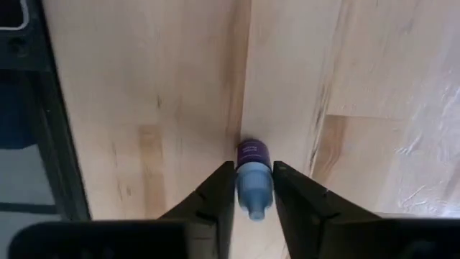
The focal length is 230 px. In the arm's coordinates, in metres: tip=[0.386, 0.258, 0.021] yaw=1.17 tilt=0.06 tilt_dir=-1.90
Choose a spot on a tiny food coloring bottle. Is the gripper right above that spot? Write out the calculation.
Tiny food coloring bottle: at (251, 156)
Where the gripper would land: (256, 170)
Offset right in the image ≈ -0.002 m
Offset up in the image ≈ 0.008 m
Image right, in the arm's axes = (cos(yaw), sin(yaw)) = (cos(1.17), sin(1.17)) = (0.390, 0.921)
Image up, in the arm's axes = (-sin(yaw), cos(yaw)) = (-0.921, 0.390)
Move = offset right * image right + offset up * image up = -0.002 * (0.390, 0.921) + 0.008 * (-0.921, 0.390) = (-0.008, 0.001) m
Goal = tip + move = (0.386, 0.258) + (-0.008, 0.001) = (0.378, 0.259) m
Length of the move = sqrt((-0.008)^2 + 0.001^2) = 0.008 m
Lined up (within 0.02 m)? 0.008 < 0.02, so yes
